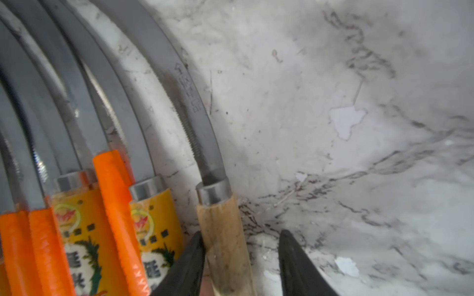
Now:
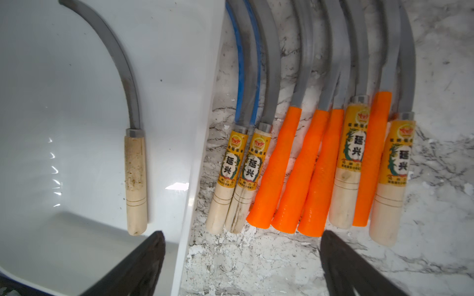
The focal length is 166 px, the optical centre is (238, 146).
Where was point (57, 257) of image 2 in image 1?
out of view
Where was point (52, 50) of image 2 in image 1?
out of view
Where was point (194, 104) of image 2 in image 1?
out of view
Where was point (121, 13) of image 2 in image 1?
out of view
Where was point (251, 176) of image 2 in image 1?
out of view
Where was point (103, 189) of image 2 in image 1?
out of view
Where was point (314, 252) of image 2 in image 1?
out of view
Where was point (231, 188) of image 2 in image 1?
out of view
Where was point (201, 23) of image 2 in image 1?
out of view
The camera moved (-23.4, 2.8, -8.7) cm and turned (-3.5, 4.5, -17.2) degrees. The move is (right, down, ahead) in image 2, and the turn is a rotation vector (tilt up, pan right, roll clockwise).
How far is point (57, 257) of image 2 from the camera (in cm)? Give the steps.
In image 1: out of view, so can't triangulate
Estimated depth ≈ 21.2 cm
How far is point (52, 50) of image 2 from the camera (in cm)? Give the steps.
In image 1: out of view, so can't triangulate
Estimated depth ≈ 20.1 cm
